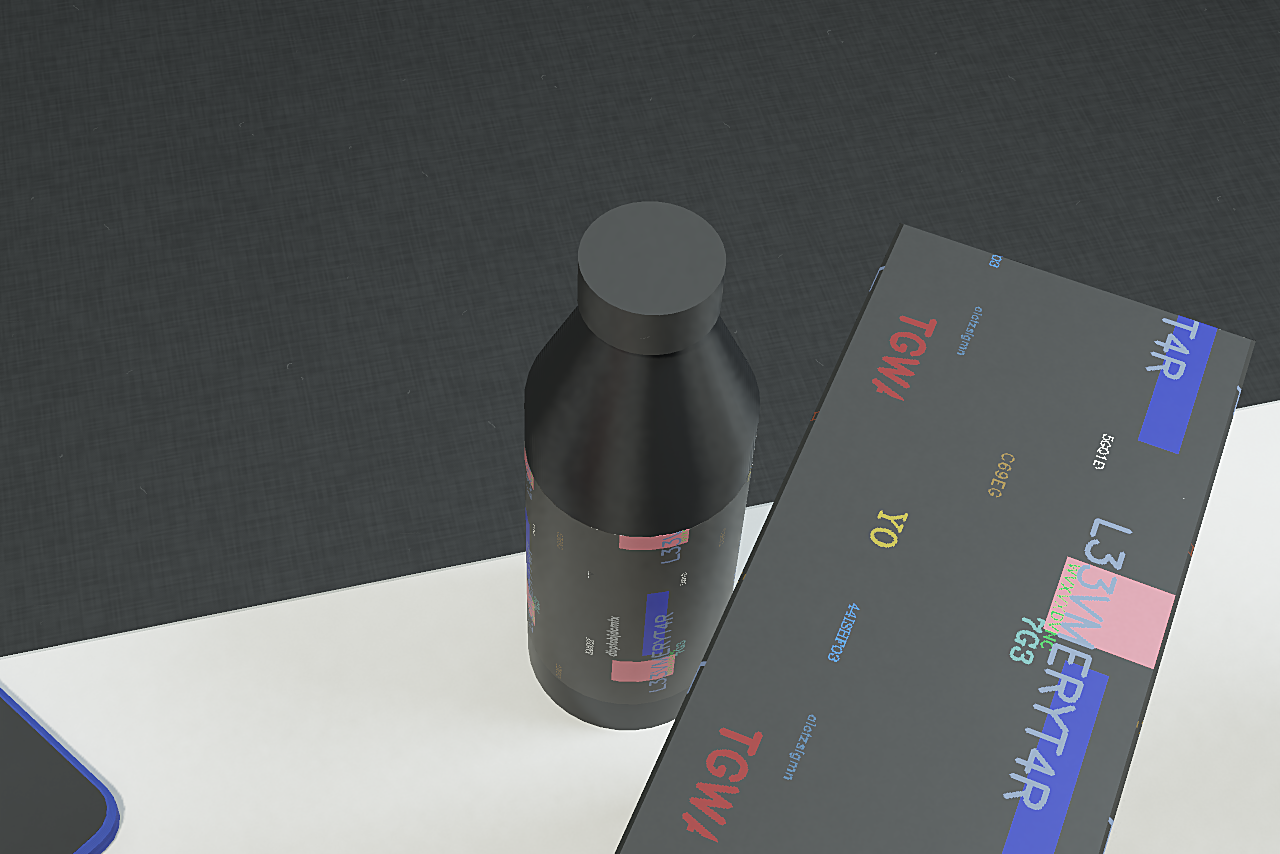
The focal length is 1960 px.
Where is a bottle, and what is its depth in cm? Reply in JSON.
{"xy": [636, 470], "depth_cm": 41.6}
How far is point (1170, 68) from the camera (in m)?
1.588
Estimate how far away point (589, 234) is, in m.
0.398
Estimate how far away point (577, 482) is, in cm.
42.2
